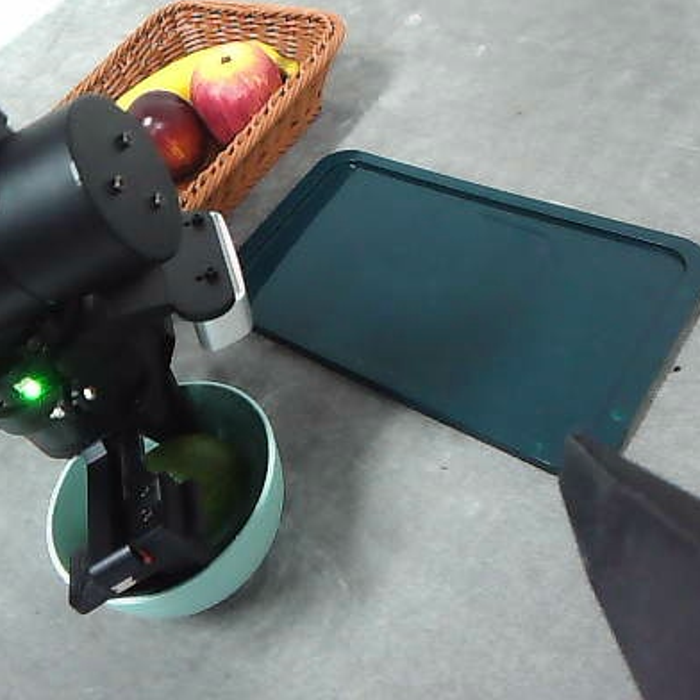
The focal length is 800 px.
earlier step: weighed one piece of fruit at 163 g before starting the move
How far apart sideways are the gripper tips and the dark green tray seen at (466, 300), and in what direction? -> 0.120 meters to the right
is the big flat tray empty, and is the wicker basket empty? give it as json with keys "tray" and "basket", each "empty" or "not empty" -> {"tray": "empty", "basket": "not empty"}
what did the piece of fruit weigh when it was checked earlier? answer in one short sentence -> it weighed 163 g.
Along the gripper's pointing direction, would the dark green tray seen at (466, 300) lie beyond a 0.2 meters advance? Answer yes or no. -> yes
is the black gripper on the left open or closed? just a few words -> can't tell from this angle
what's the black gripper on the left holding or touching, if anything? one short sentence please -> it's reaching down into a mint green bowl next to something green, but i can't tell if it has a grip on it.
